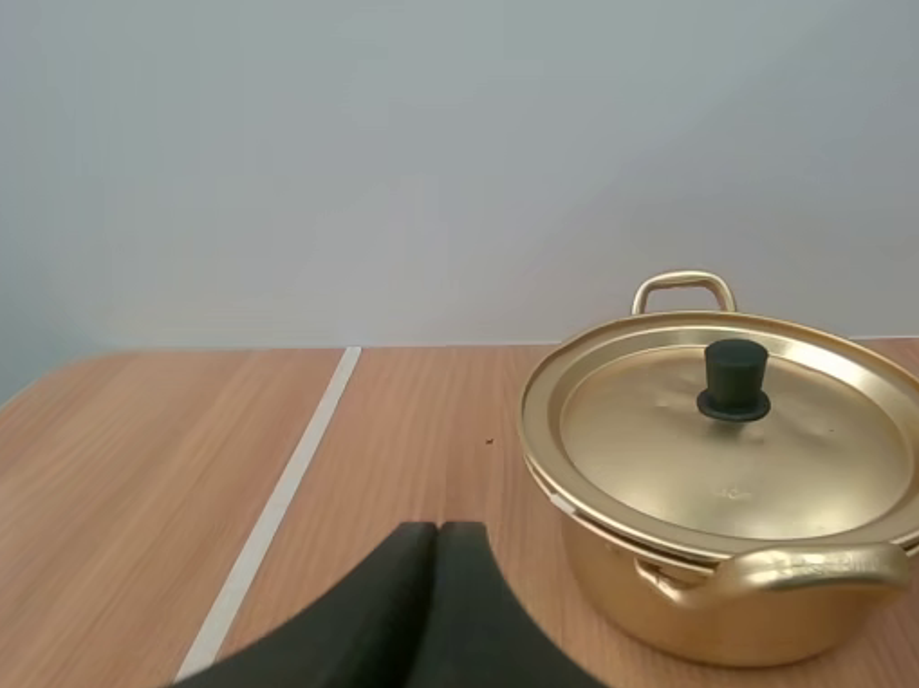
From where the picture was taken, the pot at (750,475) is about 23.8 centimetres away.
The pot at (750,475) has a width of 15.8 centimetres.
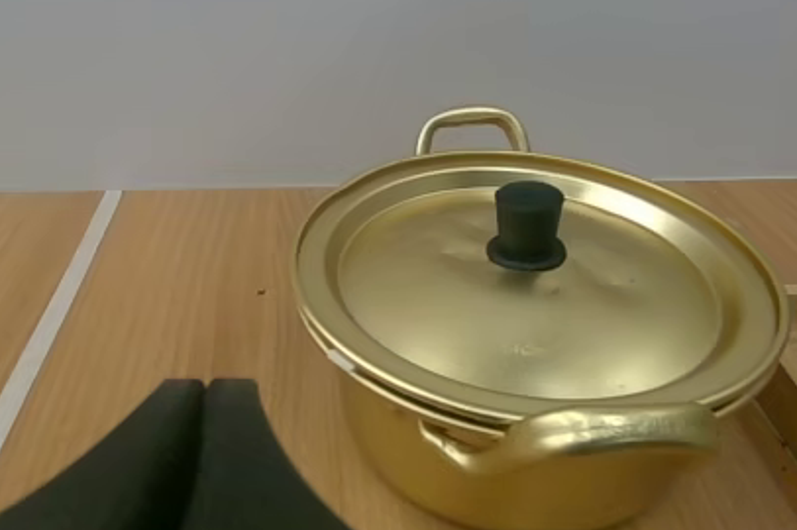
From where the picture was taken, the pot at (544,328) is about 23.8 centimetres away.
